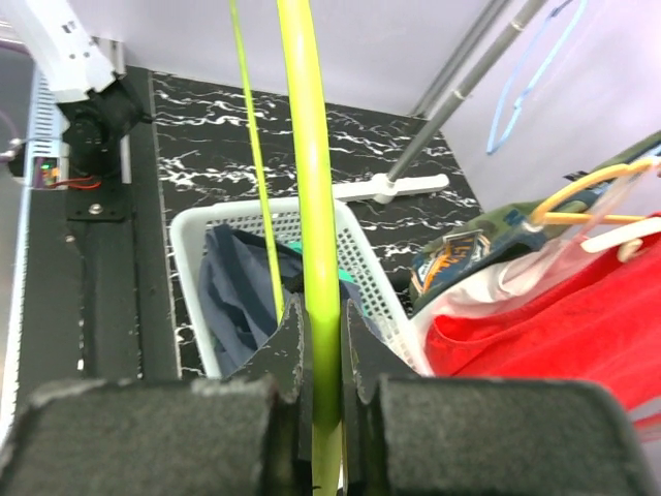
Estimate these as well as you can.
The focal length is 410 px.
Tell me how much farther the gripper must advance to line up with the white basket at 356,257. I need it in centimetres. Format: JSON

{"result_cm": 29.5}

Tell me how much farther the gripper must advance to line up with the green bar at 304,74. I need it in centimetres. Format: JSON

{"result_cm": 2.6}

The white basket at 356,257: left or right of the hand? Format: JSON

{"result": "right"}

